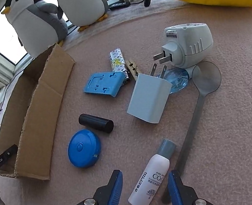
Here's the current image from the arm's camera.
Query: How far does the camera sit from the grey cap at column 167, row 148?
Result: 133 mm
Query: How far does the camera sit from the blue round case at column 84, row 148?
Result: 177 mm
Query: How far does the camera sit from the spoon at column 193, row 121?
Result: 147 mm
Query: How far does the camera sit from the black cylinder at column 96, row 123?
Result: 186 mm
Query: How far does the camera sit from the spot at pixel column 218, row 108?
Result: 142 mm
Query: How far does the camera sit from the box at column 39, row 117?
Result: 207 mm
